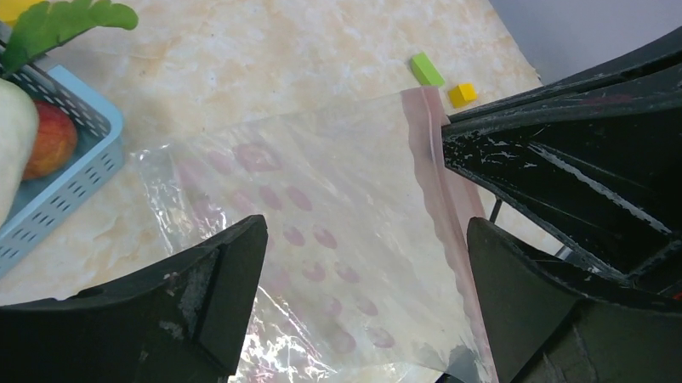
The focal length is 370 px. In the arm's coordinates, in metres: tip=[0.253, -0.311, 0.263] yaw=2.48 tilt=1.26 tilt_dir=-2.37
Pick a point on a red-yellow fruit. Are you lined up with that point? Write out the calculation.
Red-yellow fruit: pixel (56, 140)
Spot straight below the gripper: (264, 279)
Gap right in the image ≈ -0.175 m
Gap up in the image ≈ 0.090 m
Image right, in the arm's axes = (cos(yaw), sin(yaw)) = (cos(2.48), sin(2.48)) = (-0.789, 0.614)
Image up, in the arm's axes = (-sin(yaw), cos(yaw)) = (-0.614, -0.789)
Move = gap right · image right + gap up · image up = -0.175 · (-0.789, 0.614) + 0.090 · (-0.614, -0.789) = (0.083, -0.178) m
Goal = tip + move = (0.253, -0.311) + (0.083, -0.178) = (0.336, -0.489) m
Length of the move = √(0.083² + (-0.178)²) = 0.196 m
Lined up (within 0.02 m)? 0.196 ≥ 0.02, so no
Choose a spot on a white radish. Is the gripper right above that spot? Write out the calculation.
White radish: pixel (19, 120)
Spot straight below the gripper: (264, 279)
Gap right in the image ≈ -0.177 m
Gap up in the image ≈ 0.079 m
Image right, in the arm's axes = (cos(yaw), sin(yaw)) = (cos(2.48), sin(2.48)) = (-0.789, 0.614)
Image up, in the arm's axes = (-sin(yaw), cos(yaw)) = (-0.614, -0.789)
Move = gap right · image right + gap up · image up = -0.177 · (-0.789, 0.614) + 0.079 · (-0.614, -0.789) = (0.091, -0.171) m
Goal = tip + move = (0.253, -0.311) + (0.091, -0.171) = (0.344, -0.482) m
Length of the move = √(0.091² + (-0.171)²) = 0.194 m
Lined up (within 0.02 m)? 0.194 ≥ 0.02, so no
